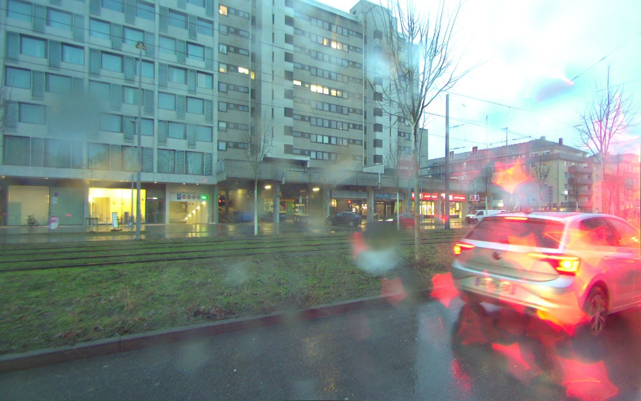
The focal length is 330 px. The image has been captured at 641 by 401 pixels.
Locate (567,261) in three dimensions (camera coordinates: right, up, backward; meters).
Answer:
(2.75, -0.63, -3.70)

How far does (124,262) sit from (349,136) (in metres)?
54.7

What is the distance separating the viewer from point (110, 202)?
1298 inches

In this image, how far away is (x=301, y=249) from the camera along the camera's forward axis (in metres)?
10.1

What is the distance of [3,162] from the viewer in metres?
27.3

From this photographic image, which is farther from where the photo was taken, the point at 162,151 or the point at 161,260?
the point at 162,151

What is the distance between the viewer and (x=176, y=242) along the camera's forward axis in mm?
11771

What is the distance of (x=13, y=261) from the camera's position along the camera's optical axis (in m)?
7.54

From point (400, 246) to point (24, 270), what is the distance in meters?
9.43

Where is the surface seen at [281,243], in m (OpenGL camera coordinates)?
(-1.45, -1.37, -11.53)

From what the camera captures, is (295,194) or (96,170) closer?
(96,170)

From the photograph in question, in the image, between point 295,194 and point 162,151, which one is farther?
point 295,194

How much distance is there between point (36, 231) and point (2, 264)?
21.5m

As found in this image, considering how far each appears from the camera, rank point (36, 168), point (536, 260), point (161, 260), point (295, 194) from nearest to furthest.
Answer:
point (536, 260) → point (161, 260) → point (36, 168) → point (295, 194)

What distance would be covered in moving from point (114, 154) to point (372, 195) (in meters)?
31.9

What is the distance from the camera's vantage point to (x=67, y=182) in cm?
3128

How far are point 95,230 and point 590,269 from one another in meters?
29.5

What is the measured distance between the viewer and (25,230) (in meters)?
23.8

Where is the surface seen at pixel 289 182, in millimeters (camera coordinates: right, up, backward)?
(-4783, 2840, -47184)

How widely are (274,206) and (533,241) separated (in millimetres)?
37266

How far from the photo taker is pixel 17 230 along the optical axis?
77.2ft

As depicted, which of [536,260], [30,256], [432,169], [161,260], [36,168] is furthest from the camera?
[432,169]

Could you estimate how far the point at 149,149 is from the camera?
33.1 metres
